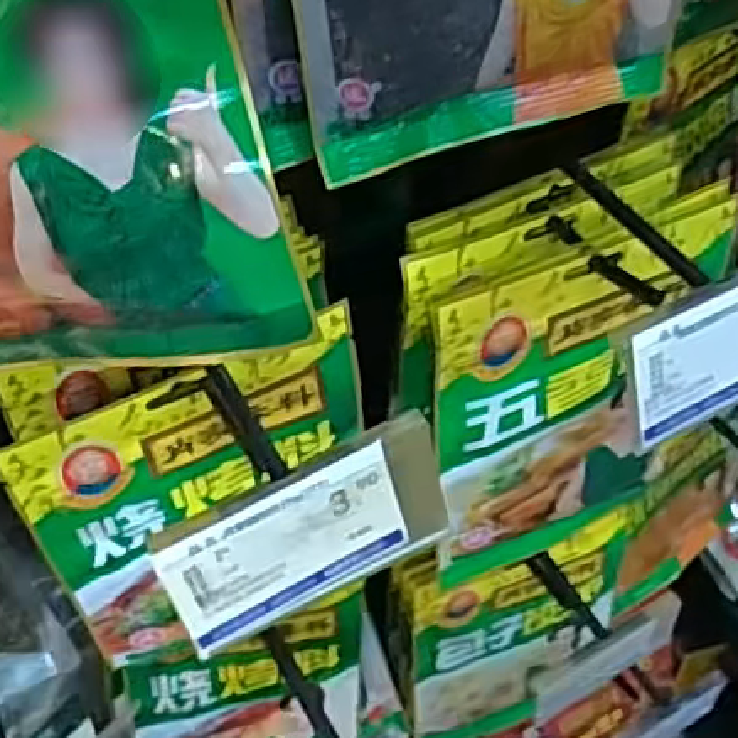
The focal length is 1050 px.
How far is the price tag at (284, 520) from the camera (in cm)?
27.9
